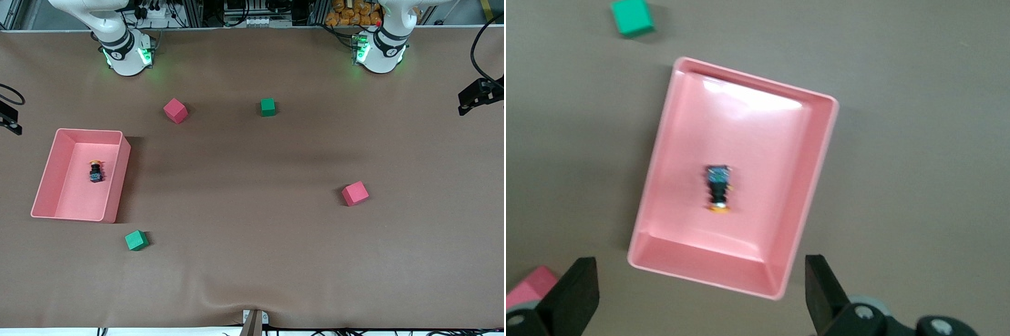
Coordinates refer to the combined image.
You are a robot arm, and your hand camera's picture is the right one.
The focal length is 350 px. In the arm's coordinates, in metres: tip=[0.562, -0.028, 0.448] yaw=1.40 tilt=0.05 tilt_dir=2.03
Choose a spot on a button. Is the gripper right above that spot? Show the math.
Button: pixel (720, 188)
Spot straight below the gripper: (706, 144)
Offset right in the image ≈ 0.022 m
Offset up in the image ≈ -0.070 m
Image right, in the arm's axes = (cos(yaw), sin(yaw)) = (cos(1.40), sin(1.40)) = (0.170, 0.985)
Image up, in the arm's axes = (-sin(yaw), cos(yaw)) = (-0.985, 0.170)
Move = offset right × image right + offset up × image up = 0.022 × (0.170, 0.985) + (-0.070) × (-0.985, 0.170) = (0.073, 0.010) m
New position = tip + move = (0.562, -0.028) + (0.073, 0.010) = (0.635, -0.018) m
Distance to move = √(0.073² + 0.010²) = 0.074 m
Lined up (within 0.02 m)? 0.074 ≥ 0.02, so no
